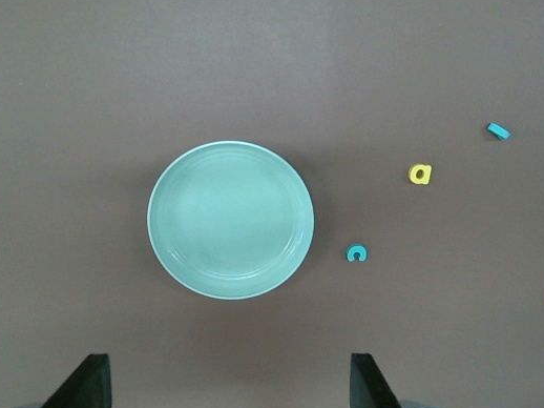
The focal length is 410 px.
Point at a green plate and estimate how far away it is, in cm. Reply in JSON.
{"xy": [231, 220], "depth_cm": 50.4}
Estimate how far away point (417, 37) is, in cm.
45.9
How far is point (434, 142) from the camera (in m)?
0.491
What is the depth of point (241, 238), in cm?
51.0
